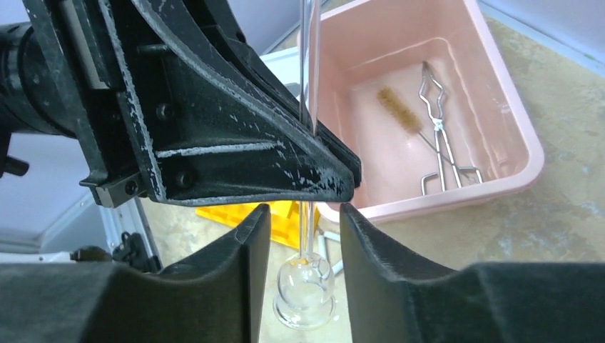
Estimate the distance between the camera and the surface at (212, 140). It's 12.8 cm away.
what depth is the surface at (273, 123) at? Close to 11.5 cm.
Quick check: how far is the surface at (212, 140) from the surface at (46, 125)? 8.5 cm or so.
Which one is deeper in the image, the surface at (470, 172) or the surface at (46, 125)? The surface at (470, 172), it's more distant.
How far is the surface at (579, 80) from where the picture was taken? That's 40.4 cm.
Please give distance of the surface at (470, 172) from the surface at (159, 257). approx 54.9 cm
